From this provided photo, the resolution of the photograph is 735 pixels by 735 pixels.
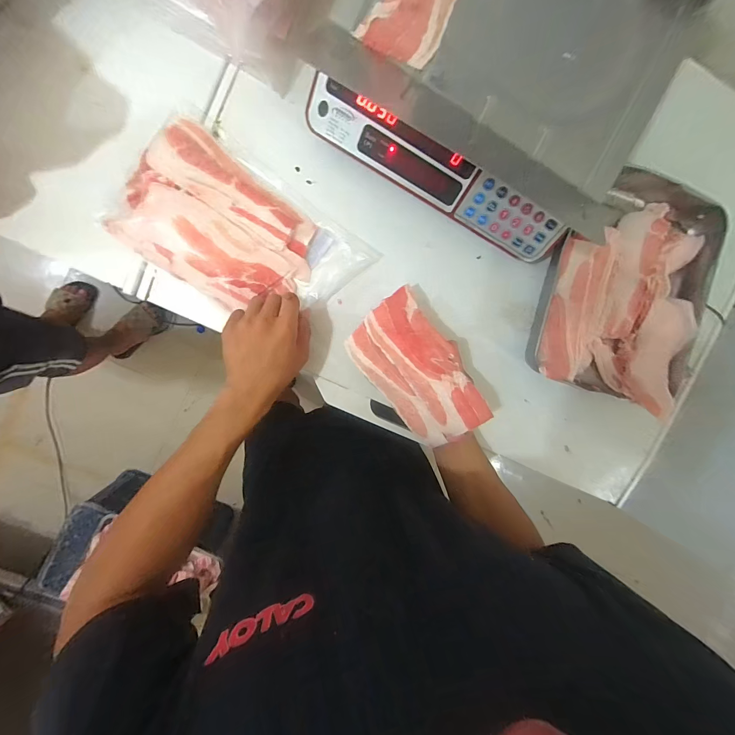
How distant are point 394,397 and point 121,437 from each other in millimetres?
1754

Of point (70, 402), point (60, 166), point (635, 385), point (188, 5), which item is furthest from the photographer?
point (70, 402)

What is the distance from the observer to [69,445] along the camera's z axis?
57.53 inches

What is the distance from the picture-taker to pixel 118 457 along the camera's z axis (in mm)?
1601

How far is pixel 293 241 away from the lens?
1.391 feet

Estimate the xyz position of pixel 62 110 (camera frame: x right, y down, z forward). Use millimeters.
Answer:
(-366, -308, 388)

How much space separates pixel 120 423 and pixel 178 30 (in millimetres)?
1715

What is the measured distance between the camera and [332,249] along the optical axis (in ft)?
1.43

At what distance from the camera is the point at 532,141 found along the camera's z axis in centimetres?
35.8

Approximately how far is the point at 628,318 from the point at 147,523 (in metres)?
0.67

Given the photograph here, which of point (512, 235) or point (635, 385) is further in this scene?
point (635, 385)

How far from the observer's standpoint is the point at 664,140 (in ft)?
2.66

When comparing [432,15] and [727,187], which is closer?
[432,15]

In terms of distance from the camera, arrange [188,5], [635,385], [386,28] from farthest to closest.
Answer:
[635,385] > [188,5] > [386,28]

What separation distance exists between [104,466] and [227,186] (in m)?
1.75

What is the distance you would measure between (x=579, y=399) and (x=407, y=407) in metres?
0.26

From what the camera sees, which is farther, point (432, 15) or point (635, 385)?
point (635, 385)

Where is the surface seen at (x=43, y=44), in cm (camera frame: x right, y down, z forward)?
(-36.8, -36.7, 36.8)

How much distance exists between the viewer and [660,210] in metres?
0.48

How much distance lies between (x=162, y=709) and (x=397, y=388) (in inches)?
16.74

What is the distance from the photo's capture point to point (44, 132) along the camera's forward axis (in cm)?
39.0

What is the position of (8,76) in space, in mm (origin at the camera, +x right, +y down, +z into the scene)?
(-408, -330, 368)

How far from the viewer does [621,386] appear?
0.49 metres
